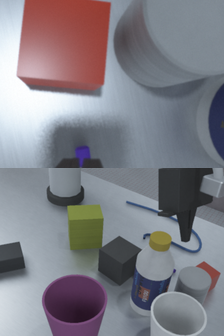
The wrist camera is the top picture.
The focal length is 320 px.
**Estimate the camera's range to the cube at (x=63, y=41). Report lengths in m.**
~0.137 metres

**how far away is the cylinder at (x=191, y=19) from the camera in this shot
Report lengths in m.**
~0.118 metres

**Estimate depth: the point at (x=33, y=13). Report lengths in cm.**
~13.6 centimetres

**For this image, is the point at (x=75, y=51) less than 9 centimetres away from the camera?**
no

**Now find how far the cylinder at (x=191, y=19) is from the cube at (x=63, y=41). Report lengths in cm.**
~5.4 centimetres

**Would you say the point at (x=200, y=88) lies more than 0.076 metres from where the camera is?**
yes

